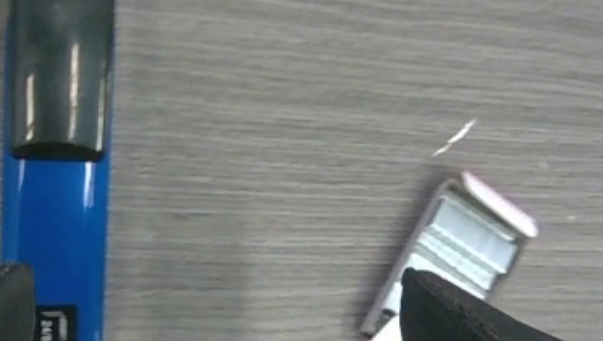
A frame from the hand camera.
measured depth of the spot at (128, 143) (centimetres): 24.1
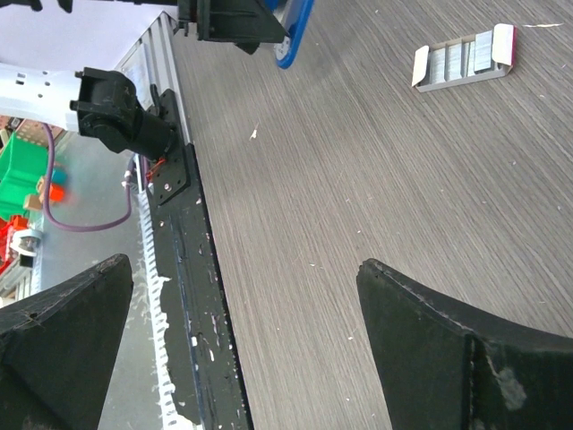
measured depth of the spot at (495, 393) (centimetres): 7.0
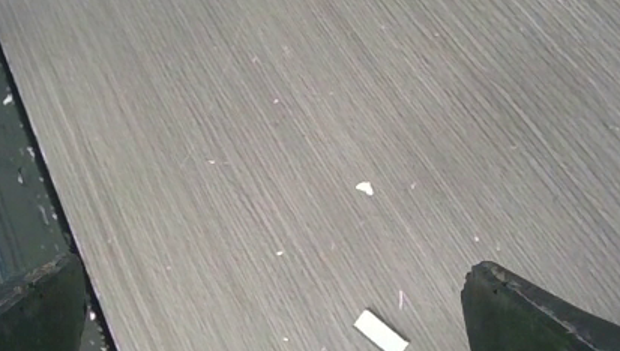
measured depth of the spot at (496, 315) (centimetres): 12.8
